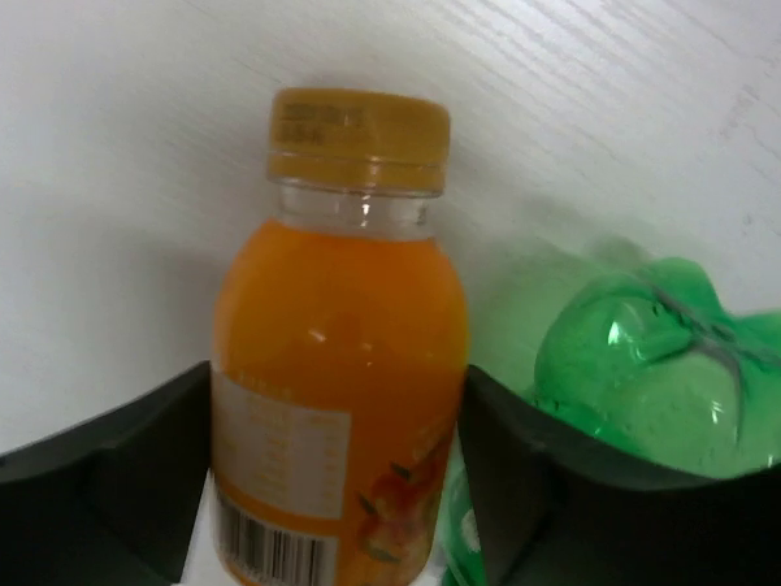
- Are the gripper fingertips closer than 64 mm to the orange bottle? True or false?
- true
